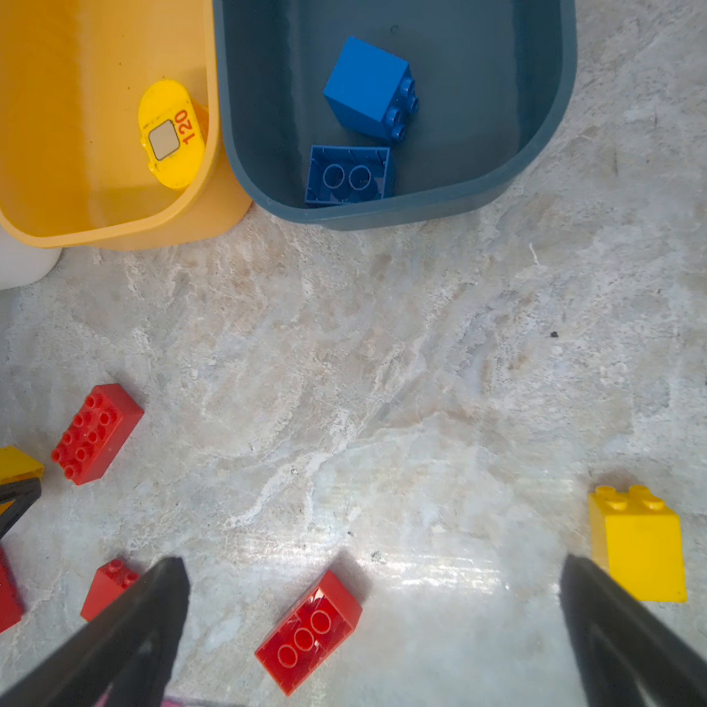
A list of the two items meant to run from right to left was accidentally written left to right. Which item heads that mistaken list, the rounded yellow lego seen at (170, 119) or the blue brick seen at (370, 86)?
the rounded yellow lego
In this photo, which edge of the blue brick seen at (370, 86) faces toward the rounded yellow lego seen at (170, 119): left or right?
left
